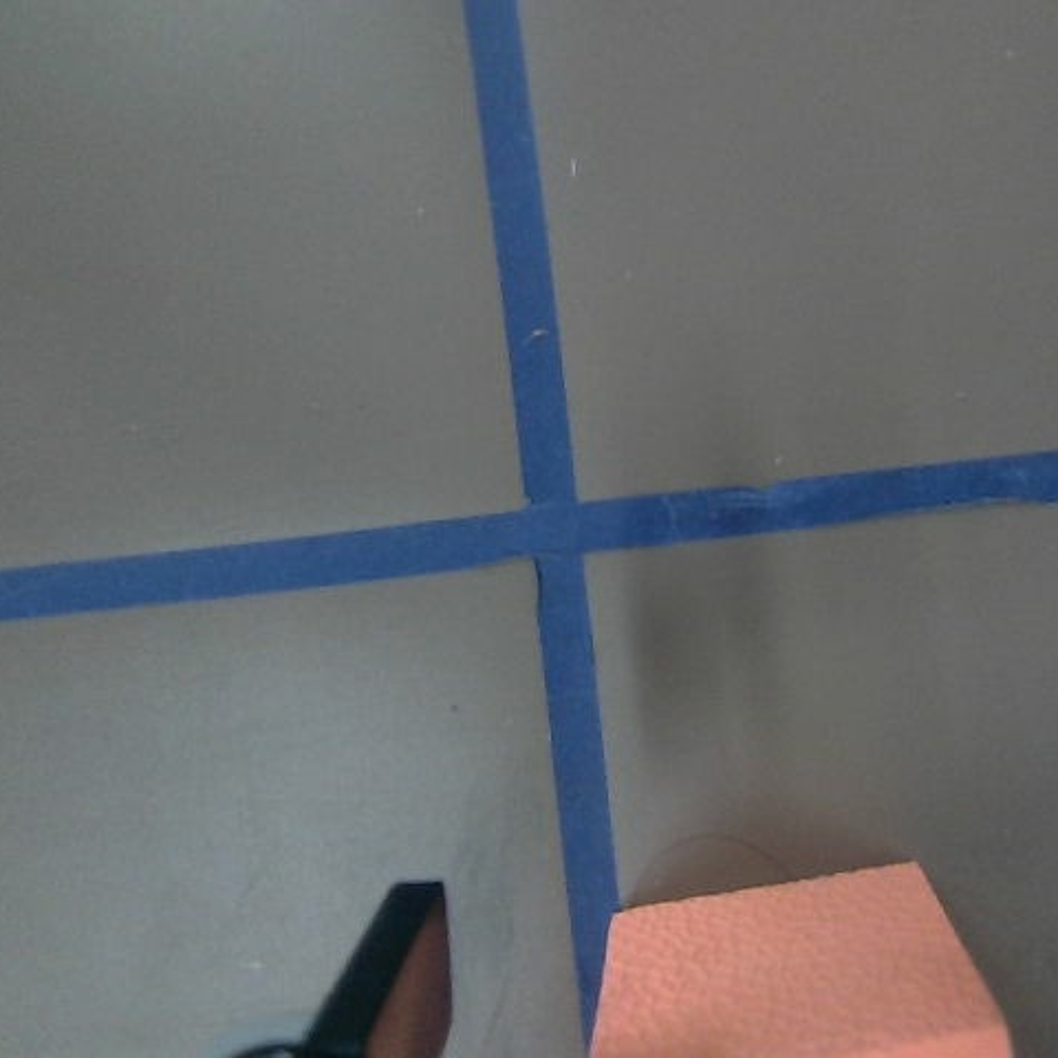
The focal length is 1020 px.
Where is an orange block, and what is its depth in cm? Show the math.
Pixel: (845, 964)
Edge pixels: (607, 961), (970, 961)
Apparent size = 970 - 607 = 363 px
Physical size ≈ 6.0 cm
Distance = focal length × physical size / apparent size = 1020 × 6.0 / 363 = 16.9 cm
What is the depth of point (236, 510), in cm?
19.7
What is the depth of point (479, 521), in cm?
19.6
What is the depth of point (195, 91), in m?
0.19
